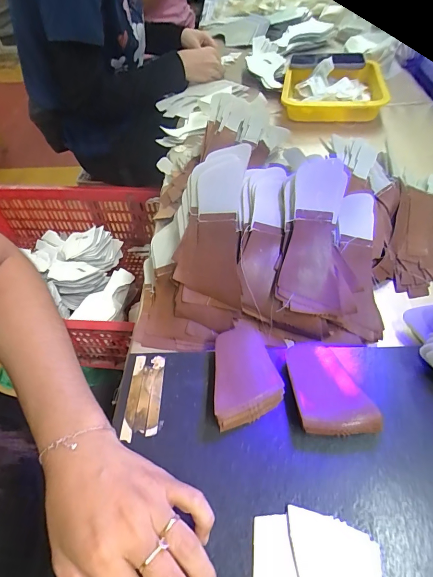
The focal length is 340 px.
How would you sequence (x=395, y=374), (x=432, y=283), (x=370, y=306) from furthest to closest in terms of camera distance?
(x=432, y=283) > (x=370, y=306) > (x=395, y=374)

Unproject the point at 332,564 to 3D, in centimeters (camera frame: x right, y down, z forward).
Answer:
(8.0, 19.0, 23.6)

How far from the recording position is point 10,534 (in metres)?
0.310

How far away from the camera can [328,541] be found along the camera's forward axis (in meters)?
0.244

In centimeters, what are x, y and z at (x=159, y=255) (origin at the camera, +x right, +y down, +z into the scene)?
(-6.9, -4.0, 41.5)

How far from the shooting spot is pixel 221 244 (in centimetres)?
36.2

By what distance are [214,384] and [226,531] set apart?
0.358 ft

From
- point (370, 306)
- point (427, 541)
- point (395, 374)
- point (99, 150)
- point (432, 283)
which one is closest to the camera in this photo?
point (427, 541)

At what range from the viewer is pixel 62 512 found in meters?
0.229

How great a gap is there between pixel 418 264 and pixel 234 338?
0.255 m

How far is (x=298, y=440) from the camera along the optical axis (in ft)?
0.945

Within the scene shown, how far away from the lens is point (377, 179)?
458 mm

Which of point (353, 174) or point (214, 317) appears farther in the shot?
point (353, 174)

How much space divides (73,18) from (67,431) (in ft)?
2.271

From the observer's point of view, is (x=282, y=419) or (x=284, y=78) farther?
(x=284, y=78)

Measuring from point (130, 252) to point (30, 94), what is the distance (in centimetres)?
43.6

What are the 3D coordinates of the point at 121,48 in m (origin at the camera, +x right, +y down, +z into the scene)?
(-0.204, -0.514, 0.735)

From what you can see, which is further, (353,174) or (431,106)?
(431,106)

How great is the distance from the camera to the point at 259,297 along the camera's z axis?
14.21 inches

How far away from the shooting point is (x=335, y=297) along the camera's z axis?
348mm

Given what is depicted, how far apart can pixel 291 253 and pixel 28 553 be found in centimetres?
37.5

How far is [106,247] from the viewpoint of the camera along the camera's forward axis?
90.5cm

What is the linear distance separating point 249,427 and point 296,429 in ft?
0.132
